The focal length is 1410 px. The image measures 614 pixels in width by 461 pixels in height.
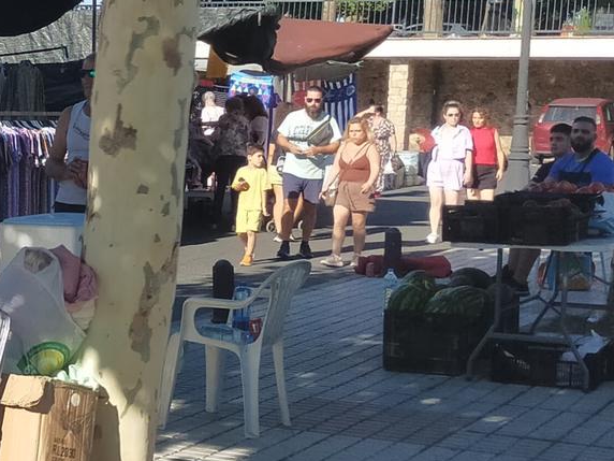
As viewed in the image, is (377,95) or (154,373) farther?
(377,95)

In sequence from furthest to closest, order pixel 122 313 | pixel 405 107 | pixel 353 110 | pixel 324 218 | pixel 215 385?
pixel 405 107 > pixel 353 110 > pixel 324 218 > pixel 215 385 > pixel 122 313

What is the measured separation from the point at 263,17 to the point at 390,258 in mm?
3973

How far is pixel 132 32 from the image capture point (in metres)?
4.79

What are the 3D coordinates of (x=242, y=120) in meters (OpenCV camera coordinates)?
(-0.82, -1.38, 17.66)

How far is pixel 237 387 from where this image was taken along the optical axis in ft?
28.3

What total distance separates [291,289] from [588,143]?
4110 mm

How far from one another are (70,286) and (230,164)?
1295 centimetres

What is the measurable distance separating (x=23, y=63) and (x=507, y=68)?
27.0 meters

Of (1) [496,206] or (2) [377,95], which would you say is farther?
(2) [377,95]

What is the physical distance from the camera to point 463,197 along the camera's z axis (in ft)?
54.7

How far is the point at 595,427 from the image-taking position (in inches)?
307

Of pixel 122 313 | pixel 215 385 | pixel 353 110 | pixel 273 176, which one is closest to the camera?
pixel 122 313

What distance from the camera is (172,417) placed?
25.3 ft

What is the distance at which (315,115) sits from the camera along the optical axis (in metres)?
15.0

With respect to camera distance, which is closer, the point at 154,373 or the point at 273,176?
the point at 154,373

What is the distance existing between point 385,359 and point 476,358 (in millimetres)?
594

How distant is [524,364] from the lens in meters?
8.86

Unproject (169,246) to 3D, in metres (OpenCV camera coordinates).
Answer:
(-0.49, 0.06, 4.99)

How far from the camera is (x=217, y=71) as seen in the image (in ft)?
58.6

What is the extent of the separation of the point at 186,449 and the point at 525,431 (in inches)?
74.4

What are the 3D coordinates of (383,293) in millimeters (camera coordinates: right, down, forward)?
(696, 575, 12816)

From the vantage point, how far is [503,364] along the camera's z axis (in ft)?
29.2
